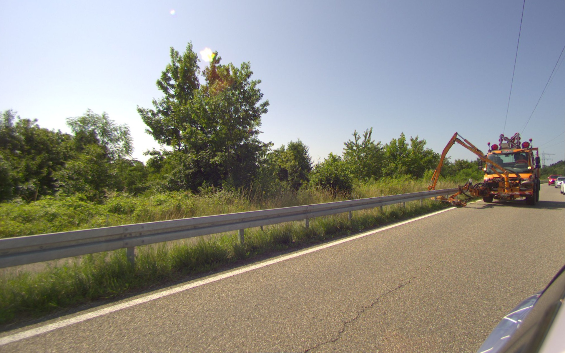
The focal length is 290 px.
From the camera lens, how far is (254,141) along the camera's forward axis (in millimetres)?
17781

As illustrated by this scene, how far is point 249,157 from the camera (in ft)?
47.0

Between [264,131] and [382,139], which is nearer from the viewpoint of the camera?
[264,131]

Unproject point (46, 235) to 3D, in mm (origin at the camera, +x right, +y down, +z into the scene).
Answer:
(-4916, 1270, 6191)

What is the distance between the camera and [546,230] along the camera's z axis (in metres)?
7.77

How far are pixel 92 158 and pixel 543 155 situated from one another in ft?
69.9

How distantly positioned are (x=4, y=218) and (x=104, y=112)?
10291mm

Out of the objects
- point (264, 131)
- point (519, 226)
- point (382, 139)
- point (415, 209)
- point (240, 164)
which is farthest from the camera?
point (382, 139)

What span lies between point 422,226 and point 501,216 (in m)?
4.33

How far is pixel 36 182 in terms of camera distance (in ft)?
44.3

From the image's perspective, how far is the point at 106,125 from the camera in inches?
602

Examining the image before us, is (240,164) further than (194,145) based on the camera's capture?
No

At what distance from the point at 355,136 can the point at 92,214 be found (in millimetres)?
22095

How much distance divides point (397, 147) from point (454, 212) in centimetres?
2484

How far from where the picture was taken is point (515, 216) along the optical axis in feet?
33.9

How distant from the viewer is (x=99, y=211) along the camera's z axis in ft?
25.6

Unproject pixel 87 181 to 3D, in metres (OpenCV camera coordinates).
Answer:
(-7.97, 0.34, 12.18)

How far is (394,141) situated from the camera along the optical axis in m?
34.1

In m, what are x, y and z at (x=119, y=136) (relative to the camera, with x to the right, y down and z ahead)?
(-8.13, -1.78, 14.93)

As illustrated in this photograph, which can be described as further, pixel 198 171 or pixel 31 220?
pixel 198 171

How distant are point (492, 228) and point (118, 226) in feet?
32.6

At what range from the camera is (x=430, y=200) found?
14084mm

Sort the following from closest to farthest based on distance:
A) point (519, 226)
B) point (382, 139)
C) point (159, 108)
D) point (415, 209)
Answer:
point (519, 226), point (415, 209), point (159, 108), point (382, 139)
